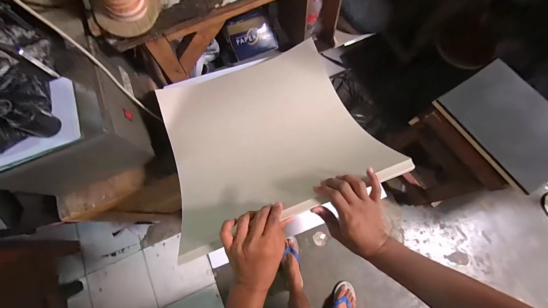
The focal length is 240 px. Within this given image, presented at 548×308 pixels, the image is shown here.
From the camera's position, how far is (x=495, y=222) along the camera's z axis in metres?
1.231

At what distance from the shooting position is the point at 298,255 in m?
1.181

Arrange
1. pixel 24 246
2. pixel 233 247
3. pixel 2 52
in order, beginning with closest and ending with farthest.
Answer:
pixel 233 247 < pixel 2 52 < pixel 24 246

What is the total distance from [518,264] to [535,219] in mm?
276

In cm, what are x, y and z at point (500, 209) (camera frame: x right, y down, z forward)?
(118.8, 28.9, 124.4)

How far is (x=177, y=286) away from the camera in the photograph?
1150mm

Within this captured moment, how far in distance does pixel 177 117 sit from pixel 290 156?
0.290m

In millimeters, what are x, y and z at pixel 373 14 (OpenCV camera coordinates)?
(505, -707, 1197)

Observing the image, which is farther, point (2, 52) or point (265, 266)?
point (2, 52)

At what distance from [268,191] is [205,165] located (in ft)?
0.535

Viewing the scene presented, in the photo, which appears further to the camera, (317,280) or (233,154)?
(317,280)

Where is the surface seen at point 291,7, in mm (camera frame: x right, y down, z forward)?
(85, -723, 1171)

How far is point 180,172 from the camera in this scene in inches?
21.88

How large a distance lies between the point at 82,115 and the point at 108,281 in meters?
1.084

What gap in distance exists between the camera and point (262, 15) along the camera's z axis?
3.696 ft

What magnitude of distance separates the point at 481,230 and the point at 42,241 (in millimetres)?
2144

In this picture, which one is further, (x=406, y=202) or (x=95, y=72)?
(x=406, y=202)

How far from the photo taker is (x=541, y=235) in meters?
1.213

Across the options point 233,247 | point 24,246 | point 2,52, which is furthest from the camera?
point 24,246

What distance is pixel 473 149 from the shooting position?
2.426ft

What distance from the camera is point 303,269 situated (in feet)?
3.847

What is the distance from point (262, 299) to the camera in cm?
36.3

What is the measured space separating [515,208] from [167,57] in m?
1.774
